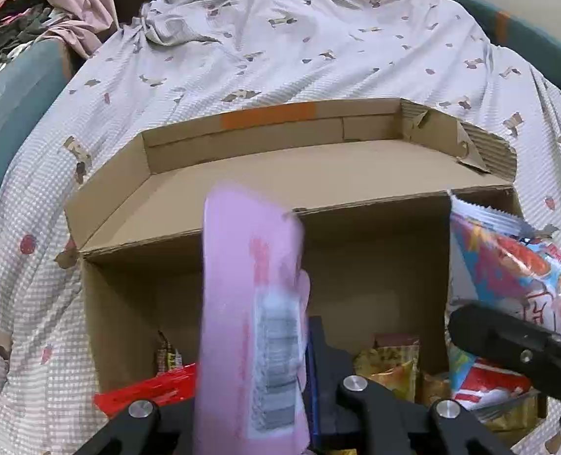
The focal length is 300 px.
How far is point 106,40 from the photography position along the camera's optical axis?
2.139ft

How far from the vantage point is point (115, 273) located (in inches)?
6.81

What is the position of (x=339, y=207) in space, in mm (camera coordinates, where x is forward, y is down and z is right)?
(153, -10, 30)

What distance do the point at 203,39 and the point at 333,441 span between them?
2.534 ft

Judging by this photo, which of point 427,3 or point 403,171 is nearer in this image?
point 403,171

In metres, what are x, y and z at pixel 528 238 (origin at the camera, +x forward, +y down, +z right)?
(0.108, 0.003, 0.117)

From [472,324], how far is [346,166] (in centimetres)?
14.9

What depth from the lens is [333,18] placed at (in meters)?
0.744

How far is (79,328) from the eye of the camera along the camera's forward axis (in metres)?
0.249

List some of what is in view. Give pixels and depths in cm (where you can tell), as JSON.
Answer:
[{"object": "red bag", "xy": [152, 392], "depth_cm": 12.7}, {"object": "open cardboard box", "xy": [339, 173], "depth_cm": 20.3}, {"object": "pink packet", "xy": [250, 326]}, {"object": "patterned bedspread", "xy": [290, 31], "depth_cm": 67.1}]

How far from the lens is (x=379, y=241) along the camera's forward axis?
0.833ft

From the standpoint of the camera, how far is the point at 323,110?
30.2cm

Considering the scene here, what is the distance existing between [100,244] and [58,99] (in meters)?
0.495

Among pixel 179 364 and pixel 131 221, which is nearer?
pixel 131 221

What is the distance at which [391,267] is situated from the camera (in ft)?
0.813

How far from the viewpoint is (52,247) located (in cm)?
27.6

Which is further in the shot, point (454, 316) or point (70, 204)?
point (70, 204)

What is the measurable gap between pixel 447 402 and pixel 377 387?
0.021 m
